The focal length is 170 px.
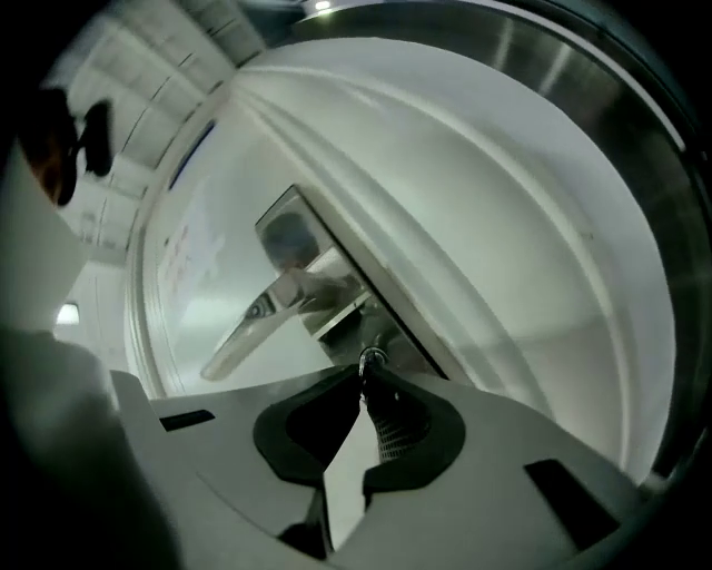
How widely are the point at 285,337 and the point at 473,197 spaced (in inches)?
7.87

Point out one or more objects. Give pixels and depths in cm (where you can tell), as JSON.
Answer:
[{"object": "lever handle", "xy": [257, 322], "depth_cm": 10.5}, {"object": "key", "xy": [364, 364]}]

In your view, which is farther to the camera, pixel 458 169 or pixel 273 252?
pixel 273 252

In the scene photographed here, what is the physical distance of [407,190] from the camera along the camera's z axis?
0.101 m

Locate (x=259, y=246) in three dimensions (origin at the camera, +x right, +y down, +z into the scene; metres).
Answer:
(-0.121, -0.045, 0.185)

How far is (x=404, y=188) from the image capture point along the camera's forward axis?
0.102 metres

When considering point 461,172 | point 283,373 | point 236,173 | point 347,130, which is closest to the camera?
point 461,172

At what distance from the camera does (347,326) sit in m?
0.133

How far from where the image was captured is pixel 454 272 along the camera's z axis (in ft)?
0.308

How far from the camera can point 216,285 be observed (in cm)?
20.8

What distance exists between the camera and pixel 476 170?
0.257 ft

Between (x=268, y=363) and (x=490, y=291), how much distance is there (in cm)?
21.9

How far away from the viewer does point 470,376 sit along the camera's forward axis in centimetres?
10.2

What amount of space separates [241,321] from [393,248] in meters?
0.118

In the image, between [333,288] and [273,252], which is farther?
[273,252]

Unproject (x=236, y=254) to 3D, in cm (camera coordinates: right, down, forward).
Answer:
(-16.8, -4.0, 19.8)

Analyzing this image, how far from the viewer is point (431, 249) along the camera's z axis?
0.099 metres

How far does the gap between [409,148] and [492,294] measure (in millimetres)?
110
